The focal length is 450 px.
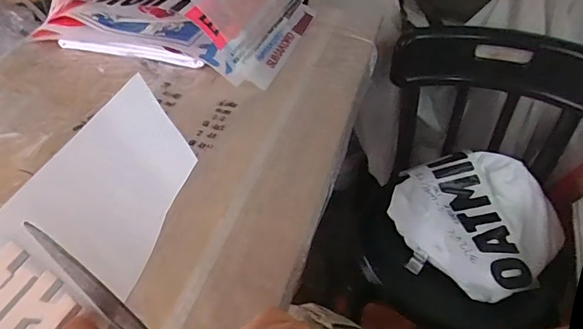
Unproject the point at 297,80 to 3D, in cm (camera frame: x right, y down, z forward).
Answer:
(0.9, -12.1, 64.8)

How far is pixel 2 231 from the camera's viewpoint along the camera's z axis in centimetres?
13.2

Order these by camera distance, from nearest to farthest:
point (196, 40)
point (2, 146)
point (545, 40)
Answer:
point (2, 146) < point (196, 40) < point (545, 40)

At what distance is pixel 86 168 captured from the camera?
16.8 cm

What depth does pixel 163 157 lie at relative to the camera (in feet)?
0.681

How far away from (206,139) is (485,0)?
70.7 centimetres

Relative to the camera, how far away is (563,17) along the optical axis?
2.845 ft

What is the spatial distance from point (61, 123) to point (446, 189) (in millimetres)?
691

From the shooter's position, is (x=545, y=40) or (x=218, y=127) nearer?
(x=218, y=127)

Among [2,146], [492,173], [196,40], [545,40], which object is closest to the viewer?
[2,146]

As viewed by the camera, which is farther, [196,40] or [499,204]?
[499,204]

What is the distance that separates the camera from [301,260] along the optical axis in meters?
0.429

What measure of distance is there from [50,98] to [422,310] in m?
0.711

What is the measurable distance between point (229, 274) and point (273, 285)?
0.042m

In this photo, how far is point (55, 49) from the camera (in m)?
0.720

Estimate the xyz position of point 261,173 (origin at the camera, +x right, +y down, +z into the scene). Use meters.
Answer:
(-0.034, 0.011, 0.512)

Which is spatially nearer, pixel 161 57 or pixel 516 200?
pixel 161 57

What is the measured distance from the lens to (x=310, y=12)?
810 mm

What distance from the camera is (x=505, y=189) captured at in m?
0.911

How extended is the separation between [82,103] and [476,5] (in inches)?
31.39

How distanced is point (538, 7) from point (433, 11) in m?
0.198

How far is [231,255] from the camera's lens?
0.432 metres

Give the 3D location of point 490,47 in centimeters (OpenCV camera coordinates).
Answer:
(37.9, -22.2, 85.3)
